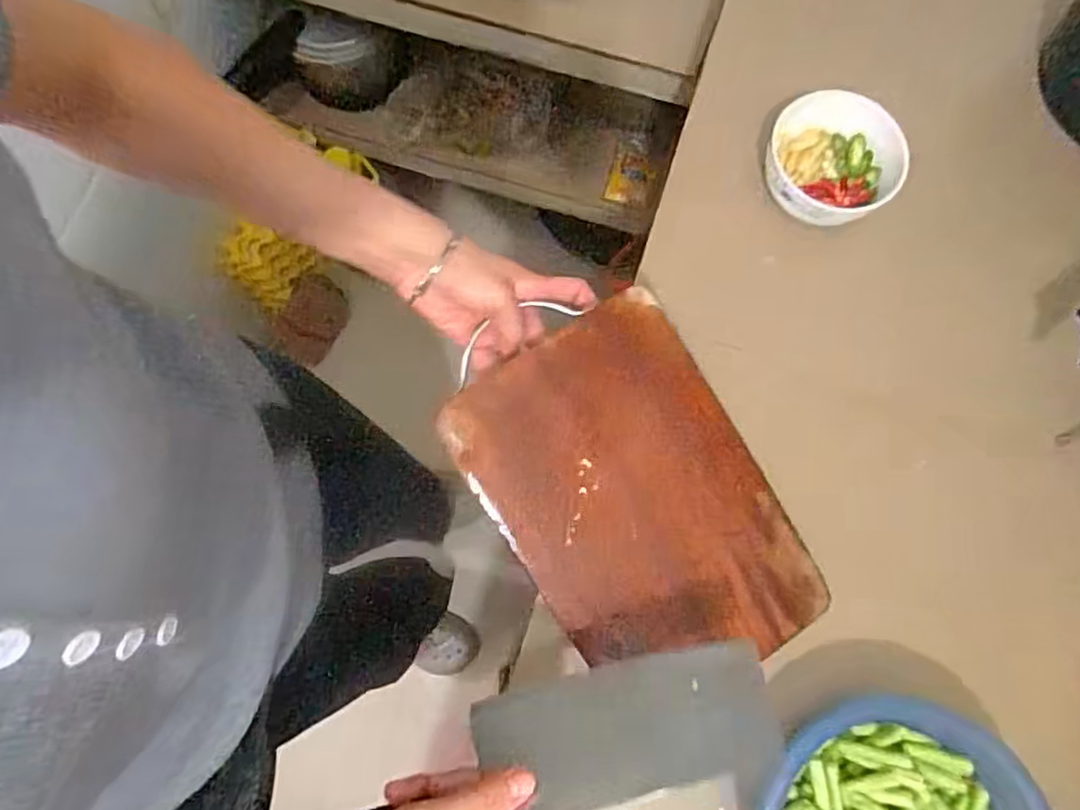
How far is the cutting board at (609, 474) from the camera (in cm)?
46.3
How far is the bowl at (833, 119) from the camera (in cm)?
56.4
